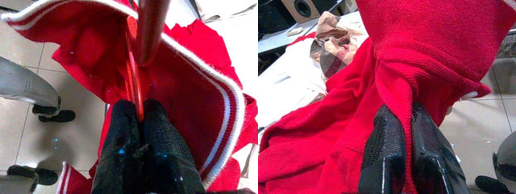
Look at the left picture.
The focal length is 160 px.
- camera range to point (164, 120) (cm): 7
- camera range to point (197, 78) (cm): 7
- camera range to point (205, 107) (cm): 7
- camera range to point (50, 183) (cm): 66
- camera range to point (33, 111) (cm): 54
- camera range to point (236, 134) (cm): 6
